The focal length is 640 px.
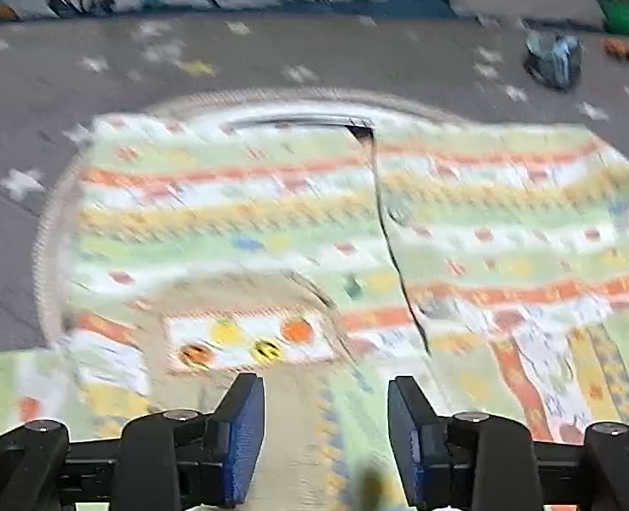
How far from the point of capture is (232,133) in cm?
38.3

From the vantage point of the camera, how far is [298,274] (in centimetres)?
28.0

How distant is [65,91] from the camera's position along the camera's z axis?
1.357 ft

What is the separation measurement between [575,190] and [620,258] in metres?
0.07

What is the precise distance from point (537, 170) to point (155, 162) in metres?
0.24

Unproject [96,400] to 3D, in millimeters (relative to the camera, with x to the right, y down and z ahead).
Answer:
(-74, 49, 201)

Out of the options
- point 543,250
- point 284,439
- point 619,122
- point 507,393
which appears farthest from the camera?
point 619,122

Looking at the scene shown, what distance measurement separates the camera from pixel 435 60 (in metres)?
0.53

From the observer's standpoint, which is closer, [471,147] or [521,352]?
[521,352]

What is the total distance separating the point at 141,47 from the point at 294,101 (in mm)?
156

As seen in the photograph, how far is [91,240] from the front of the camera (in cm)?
28.3

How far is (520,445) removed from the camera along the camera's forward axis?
96 millimetres

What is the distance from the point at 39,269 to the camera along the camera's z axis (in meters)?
0.27

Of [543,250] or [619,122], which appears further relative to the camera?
[619,122]

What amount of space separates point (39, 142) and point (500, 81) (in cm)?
37.4

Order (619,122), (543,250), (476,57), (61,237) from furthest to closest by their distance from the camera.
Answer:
(476,57) → (619,122) → (543,250) → (61,237)

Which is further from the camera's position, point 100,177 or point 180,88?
point 180,88

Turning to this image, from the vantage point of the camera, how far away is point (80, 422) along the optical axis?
19.5cm

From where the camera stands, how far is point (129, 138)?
1.143 ft

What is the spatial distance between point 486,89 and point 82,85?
1.040ft

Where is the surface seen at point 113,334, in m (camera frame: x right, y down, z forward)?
(-0.076, 0.030, 0.229)

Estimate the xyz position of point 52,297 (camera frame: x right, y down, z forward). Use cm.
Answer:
(-11.2, 1.8, 25.4)

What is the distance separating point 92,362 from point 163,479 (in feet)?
0.47
